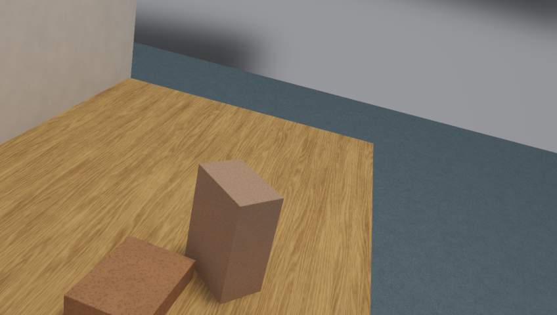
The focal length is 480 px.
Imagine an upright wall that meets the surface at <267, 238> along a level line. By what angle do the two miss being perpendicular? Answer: Approximately 90°
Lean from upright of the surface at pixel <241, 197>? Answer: Approximately 90°
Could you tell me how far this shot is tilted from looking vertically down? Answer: Approximately 65°
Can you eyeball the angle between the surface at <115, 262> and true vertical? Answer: Approximately 90°
